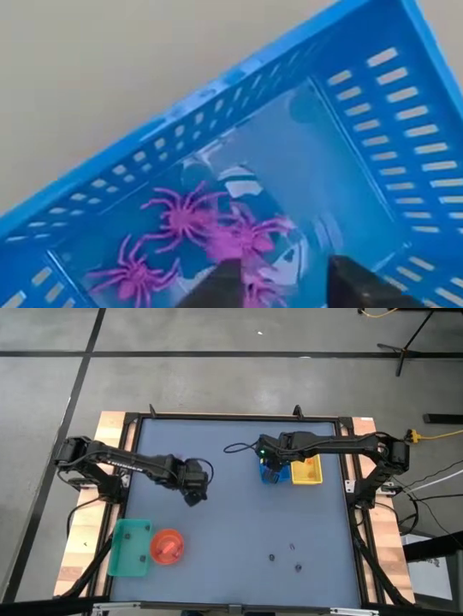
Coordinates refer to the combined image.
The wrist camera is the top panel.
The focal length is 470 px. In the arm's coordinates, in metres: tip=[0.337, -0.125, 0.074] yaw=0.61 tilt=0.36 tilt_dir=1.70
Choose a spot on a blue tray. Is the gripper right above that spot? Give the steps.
Blue tray: pixel (384, 122)
Where the gripper would land: (229, 246)
Offset right in the image ≈ 0.053 m
Offset up in the image ≈ 0.047 m
Image right, in the arm's axes = (cos(yaw), sin(yaw)) = (cos(0.61), sin(0.61)) = (0.820, 0.573)
Image up, in the arm's axes = (-sin(yaw), cos(yaw)) = (-0.573, 0.820)
Move = offset right × image right + offset up × image up = 0.053 × (0.820, 0.573) + 0.047 × (-0.573, 0.820) = (0.017, 0.069) m
Goal = tip + move = (0.337, -0.125) + (0.017, 0.069) = (0.354, -0.056) m
Distance to move = √(0.017² + 0.069²) = 0.071 m
Lined up (within 0.02 m)? 0.071 ≥ 0.02, so no
